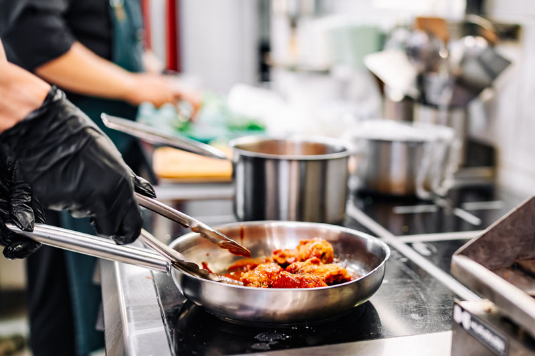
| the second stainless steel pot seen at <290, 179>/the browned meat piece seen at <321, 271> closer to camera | the browned meat piece |
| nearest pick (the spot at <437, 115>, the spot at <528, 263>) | the spot at <528, 263> |
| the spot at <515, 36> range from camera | 1.69 metres |
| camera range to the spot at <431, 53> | 1.66 metres |
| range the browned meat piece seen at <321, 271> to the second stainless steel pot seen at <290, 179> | 0.30 metres |
